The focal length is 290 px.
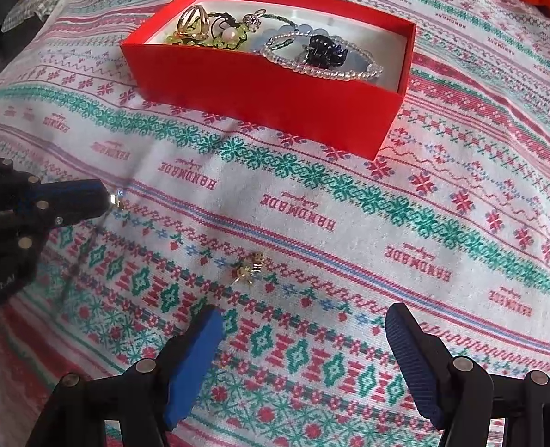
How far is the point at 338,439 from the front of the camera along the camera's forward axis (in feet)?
0.328

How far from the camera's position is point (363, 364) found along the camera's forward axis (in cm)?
12.0

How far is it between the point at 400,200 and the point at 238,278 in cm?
10.0

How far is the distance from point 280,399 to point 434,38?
340mm

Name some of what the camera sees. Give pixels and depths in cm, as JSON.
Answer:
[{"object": "red box", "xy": [256, 94], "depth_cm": 15.2}, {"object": "small gold earring", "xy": [118, 201], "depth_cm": 15.8}]

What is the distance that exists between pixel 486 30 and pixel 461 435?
15.86 inches

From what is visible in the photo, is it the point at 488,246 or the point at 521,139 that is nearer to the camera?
the point at 488,246

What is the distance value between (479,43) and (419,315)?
1.047 ft

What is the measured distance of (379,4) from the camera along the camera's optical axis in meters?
0.235

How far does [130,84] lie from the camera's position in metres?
0.197

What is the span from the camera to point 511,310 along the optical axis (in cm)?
12.3

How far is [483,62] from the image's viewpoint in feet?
0.684

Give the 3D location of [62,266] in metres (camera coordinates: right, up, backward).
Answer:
(-0.135, -0.025, -0.141)

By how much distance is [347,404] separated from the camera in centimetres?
11.0

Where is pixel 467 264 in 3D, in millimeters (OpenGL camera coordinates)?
(110, -23, -135)

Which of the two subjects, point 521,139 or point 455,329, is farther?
point 521,139

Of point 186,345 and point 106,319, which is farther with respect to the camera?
point 106,319

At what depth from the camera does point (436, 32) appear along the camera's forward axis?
0.223 m
